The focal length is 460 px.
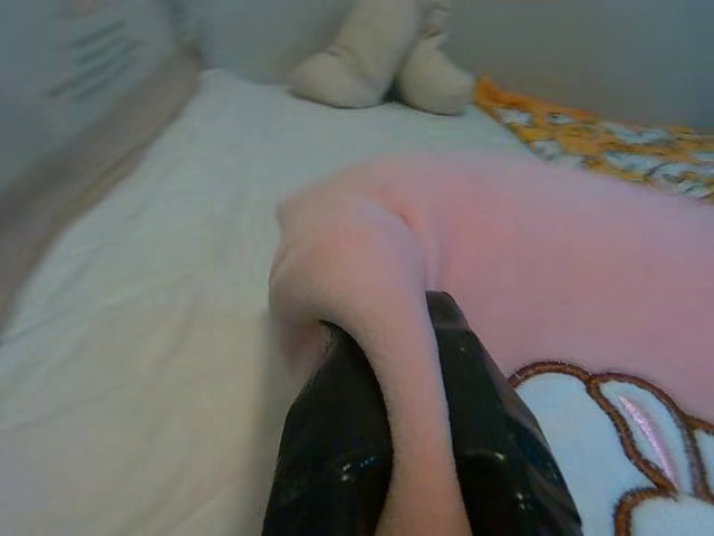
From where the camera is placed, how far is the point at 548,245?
12.5 cm

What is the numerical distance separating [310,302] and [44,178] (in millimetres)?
556

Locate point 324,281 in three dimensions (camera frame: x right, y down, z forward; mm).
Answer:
(-6, 2, 75)

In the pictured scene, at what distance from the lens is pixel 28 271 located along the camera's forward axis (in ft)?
1.441

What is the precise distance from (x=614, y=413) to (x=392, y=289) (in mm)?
68

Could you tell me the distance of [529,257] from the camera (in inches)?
4.83

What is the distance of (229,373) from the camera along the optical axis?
15.51 inches

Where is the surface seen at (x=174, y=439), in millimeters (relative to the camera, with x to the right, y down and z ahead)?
(-137, 126, 335)

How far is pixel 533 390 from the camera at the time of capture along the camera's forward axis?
0.103 metres

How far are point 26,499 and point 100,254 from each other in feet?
0.903

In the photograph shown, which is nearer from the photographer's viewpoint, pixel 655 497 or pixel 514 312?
pixel 655 497

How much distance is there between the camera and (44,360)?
0.371 metres

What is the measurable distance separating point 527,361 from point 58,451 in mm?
338

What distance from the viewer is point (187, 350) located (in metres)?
0.406

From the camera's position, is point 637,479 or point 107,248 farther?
point 107,248

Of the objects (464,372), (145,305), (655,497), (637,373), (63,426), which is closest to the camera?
(464,372)

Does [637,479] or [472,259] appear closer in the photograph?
[637,479]

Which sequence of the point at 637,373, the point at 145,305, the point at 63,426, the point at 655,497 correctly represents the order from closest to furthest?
the point at 655,497 → the point at 637,373 → the point at 63,426 → the point at 145,305

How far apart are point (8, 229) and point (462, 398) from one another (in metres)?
0.524

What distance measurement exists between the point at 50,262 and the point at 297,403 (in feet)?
1.660

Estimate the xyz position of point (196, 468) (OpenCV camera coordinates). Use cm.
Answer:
(-11.6, 14.2, 32.2)

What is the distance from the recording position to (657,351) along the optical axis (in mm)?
114

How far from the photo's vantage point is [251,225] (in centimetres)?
60.2
